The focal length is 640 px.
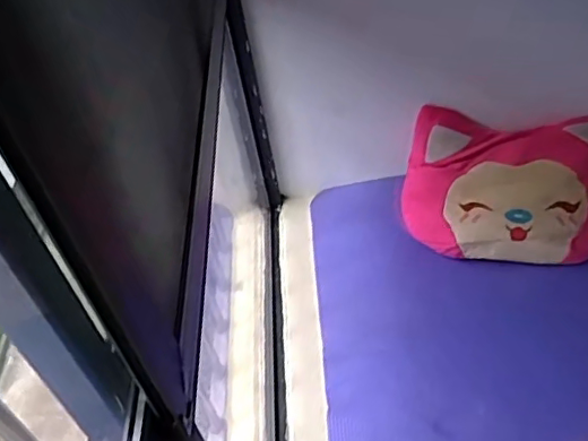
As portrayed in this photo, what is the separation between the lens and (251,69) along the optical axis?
126.1 centimetres

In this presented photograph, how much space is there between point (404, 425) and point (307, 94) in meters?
0.705

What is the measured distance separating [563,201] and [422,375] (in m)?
0.455

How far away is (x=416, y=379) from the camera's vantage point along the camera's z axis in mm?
1186

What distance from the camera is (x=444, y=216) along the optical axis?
4.360 ft

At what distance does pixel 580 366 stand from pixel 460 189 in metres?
0.408

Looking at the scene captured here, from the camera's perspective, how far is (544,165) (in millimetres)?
1333

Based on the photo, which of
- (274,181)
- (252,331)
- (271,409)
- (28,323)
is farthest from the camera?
(274,181)

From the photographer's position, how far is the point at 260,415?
3.802ft

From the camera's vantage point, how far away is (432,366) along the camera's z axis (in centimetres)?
120.5

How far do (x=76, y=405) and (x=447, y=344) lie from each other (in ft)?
3.093

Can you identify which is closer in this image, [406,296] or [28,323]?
[28,323]

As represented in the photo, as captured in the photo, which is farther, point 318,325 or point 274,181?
point 274,181

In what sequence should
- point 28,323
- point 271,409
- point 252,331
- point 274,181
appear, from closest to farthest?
point 28,323
point 271,409
point 252,331
point 274,181

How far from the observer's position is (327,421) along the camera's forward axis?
1.149 metres

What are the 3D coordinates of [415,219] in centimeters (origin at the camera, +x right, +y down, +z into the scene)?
(25.7, -0.1, 136.2)

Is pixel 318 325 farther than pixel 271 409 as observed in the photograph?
Yes

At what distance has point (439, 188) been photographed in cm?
137.7

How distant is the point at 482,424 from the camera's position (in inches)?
44.26

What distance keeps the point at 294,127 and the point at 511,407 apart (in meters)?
0.727

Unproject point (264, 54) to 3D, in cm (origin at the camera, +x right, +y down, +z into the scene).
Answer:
(-5.9, -32.4, 124.6)

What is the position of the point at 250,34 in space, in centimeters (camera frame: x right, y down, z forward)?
(-8.2, -34.8, 119.3)

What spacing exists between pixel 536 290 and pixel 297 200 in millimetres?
567
